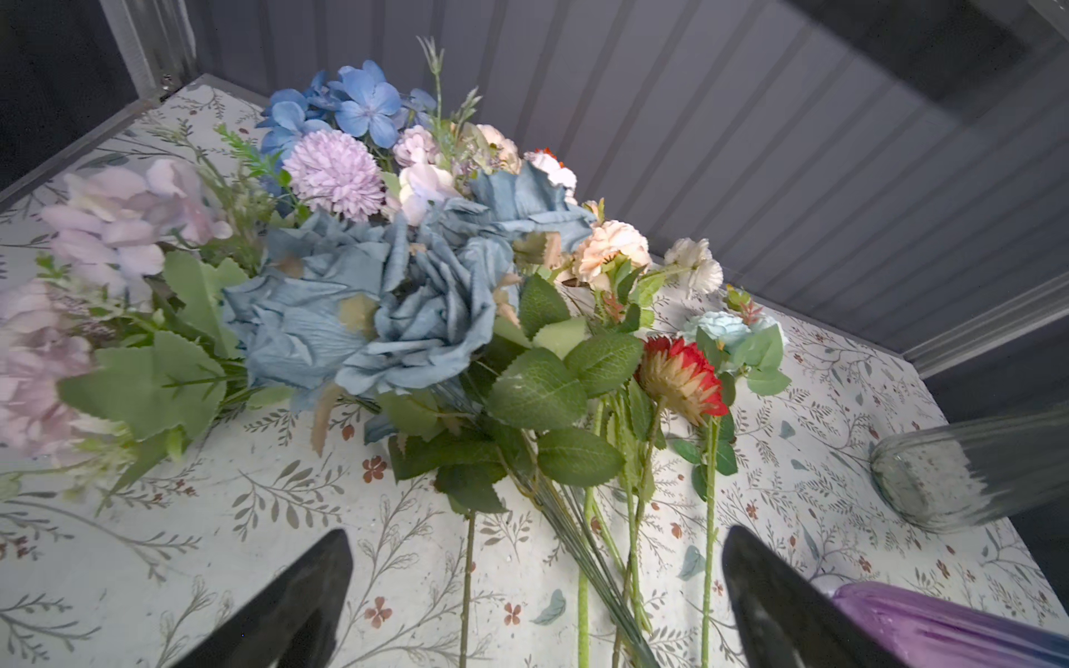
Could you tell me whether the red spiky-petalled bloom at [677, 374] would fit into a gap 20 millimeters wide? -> no
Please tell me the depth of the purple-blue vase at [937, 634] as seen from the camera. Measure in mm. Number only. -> 265
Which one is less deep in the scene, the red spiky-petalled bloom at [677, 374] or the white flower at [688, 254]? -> red spiky-petalled bloom
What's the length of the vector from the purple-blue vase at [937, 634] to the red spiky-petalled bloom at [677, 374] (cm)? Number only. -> 24.0
